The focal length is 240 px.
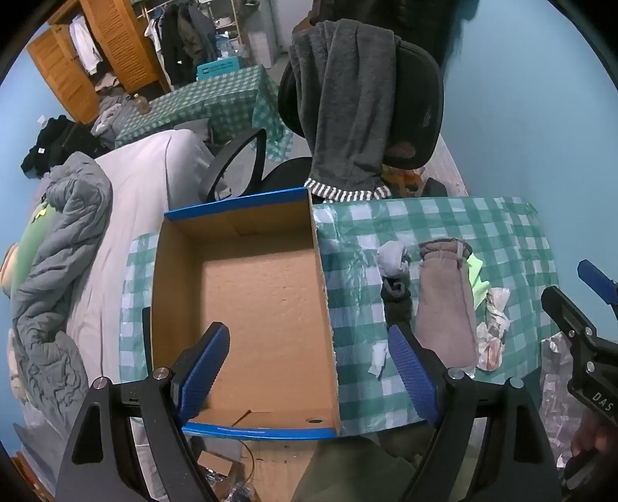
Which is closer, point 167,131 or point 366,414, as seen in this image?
point 366,414

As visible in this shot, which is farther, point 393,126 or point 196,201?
point 196,201

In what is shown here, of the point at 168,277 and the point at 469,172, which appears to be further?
the point at 469,172

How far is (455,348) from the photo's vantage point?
0.28 m

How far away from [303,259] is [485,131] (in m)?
0.76

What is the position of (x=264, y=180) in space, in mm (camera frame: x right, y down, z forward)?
(-141, -259, 727)

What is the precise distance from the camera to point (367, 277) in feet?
1.21

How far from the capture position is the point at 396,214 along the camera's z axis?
40.2 centimetres

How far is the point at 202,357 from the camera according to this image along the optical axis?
84 mm

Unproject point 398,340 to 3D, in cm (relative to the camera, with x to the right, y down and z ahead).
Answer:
(4.3, 3.8, 10.3)

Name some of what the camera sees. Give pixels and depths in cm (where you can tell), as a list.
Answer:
- grey garment (347,115): 54.0 cm
- taupe pouch (448,304): 30.2 cm
- grey duvet (58,270)

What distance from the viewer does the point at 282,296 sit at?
1.204 ft

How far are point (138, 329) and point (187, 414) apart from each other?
1.354 ft

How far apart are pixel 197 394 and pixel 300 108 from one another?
2.231 feet

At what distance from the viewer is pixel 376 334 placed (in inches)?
13.36

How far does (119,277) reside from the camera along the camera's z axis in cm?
68.0

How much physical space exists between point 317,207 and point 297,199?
10.9 cm

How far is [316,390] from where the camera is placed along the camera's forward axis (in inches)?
12.45
